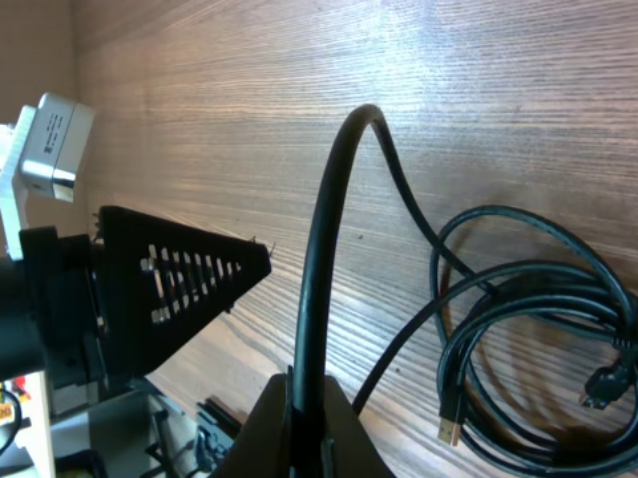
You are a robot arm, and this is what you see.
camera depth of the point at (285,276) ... 0.420 m
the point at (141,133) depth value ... 0.582 m
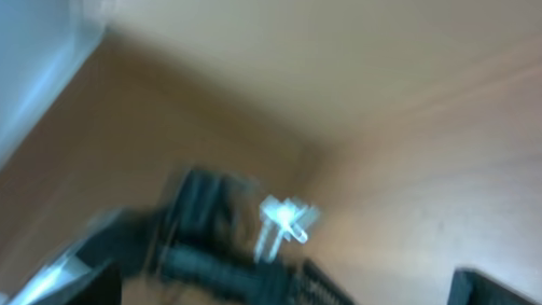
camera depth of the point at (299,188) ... 1.040 m
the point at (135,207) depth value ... 0.984 m
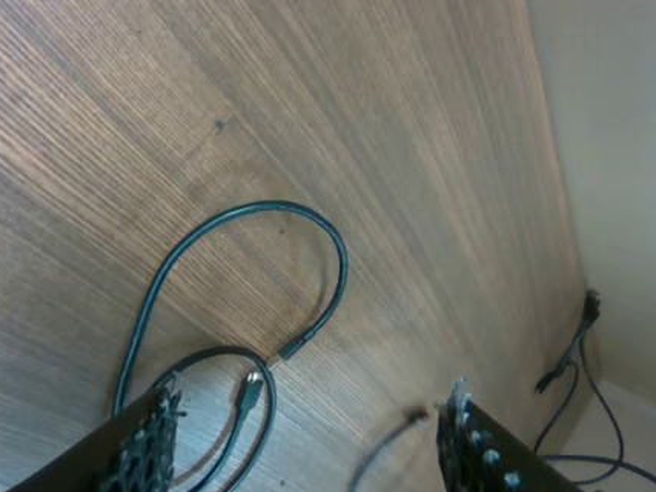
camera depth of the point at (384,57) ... 0.344 m
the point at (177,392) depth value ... 0.304 m
